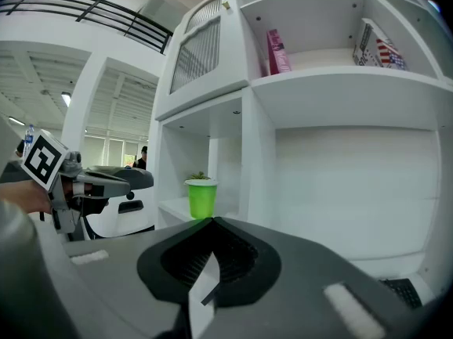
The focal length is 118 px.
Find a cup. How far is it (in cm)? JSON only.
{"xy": [201, 199], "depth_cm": 23.1}
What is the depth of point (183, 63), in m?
0.282
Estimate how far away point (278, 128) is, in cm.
35.4
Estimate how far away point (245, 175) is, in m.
0.166
